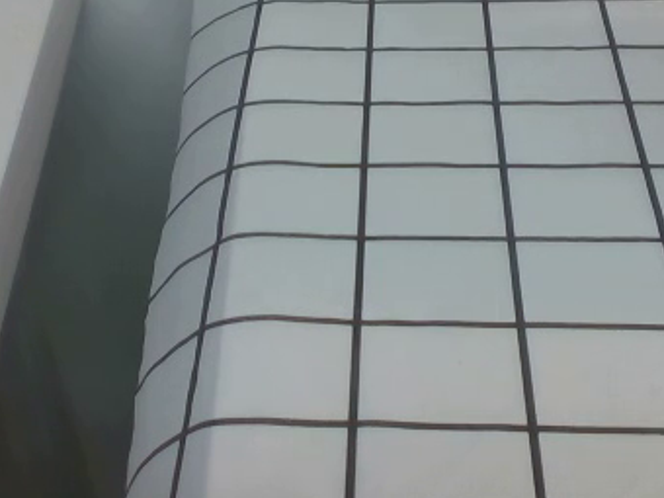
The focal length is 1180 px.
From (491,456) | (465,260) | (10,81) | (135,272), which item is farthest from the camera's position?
(135,272)

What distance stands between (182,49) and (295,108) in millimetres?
177

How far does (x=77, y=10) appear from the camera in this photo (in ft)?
1.770

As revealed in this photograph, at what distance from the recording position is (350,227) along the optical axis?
1.226ft

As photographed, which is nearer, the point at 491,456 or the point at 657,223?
the point at 491,456

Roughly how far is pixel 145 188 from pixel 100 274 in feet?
0.223

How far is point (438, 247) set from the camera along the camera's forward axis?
365 millimetres

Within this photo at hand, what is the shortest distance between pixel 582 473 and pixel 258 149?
168 mm

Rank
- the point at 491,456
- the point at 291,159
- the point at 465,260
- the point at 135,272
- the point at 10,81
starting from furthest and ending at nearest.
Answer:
the point at 135,272
the point at 10,81
the point at 291,159
the point at 465,260
the point at 491,456

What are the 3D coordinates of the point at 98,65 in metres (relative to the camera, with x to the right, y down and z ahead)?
(-0.118, -0.093, 0.591)

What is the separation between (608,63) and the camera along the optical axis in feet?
1.441

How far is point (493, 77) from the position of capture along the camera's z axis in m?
0.435

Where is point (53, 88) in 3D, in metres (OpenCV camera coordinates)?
(-0.115, -0.067, 0.487)

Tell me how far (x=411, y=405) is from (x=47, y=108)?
230mm

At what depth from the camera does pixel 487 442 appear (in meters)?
0.307

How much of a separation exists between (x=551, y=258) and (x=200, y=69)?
0.176m

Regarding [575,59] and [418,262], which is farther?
[575,59]

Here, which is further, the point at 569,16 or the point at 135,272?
the point at 135,272

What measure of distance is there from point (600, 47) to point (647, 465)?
7.84 inches

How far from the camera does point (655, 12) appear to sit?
46.6 centimetres

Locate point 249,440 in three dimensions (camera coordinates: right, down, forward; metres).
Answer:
(-0.022, 0.050, 0.310)

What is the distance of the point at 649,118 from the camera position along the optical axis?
412 mm

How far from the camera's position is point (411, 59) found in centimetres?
44.7
